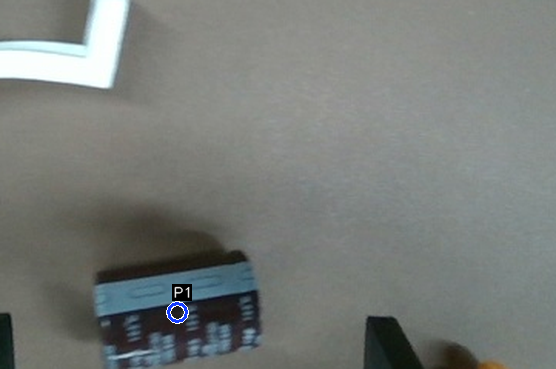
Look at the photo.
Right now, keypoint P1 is 1 centimetre from the gripper tips.
